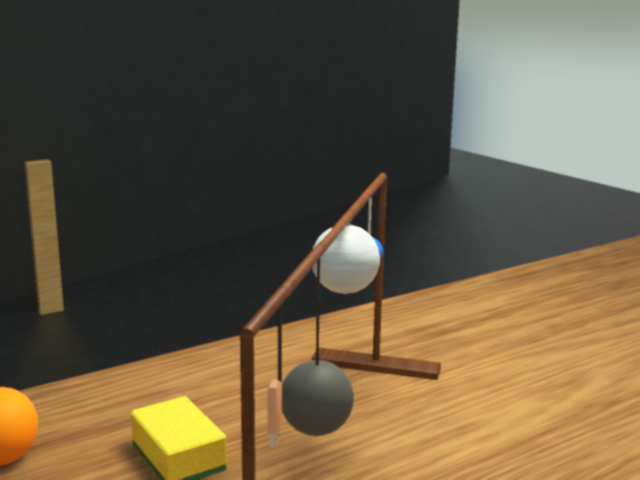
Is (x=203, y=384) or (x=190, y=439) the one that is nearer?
(x=190, y=439)

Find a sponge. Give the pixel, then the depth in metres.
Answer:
[178,440], 0.794 metres

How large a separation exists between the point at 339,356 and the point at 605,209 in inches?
168.11

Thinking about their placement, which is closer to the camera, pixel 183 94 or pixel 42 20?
pixel 42 20

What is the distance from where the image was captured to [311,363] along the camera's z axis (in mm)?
729

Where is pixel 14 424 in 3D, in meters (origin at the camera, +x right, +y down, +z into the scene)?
(-0.294, 0.178, 0.793)

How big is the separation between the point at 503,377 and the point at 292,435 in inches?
11.54

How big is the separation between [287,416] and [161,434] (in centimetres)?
15.6

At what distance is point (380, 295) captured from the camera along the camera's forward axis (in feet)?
3.30

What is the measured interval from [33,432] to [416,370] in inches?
17.61

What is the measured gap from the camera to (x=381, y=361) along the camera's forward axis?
1.03 meters

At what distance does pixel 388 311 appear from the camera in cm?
121.8

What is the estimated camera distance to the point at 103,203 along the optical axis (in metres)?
3.67

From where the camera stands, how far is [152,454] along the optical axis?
0.81 metres

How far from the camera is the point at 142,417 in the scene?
83.5 cm

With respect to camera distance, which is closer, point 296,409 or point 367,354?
point 296,409

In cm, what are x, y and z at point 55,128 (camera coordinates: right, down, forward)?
(-109.6, -46.2, 341.5)

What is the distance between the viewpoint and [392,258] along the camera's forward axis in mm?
4009
